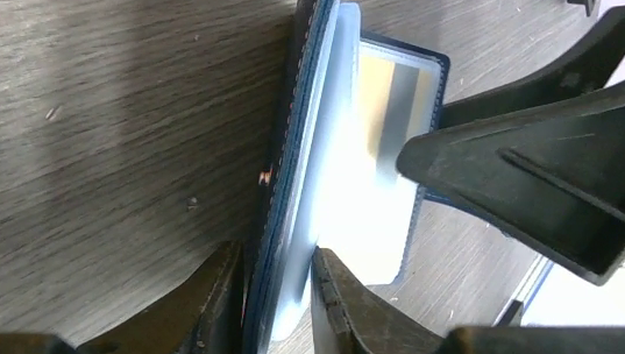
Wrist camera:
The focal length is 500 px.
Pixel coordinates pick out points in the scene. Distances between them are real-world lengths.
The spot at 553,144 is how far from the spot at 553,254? About 3.9cm apart.
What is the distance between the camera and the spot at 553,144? It's about 17.9cm away.
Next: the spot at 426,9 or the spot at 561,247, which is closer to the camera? The spot at 561,247 is in front.
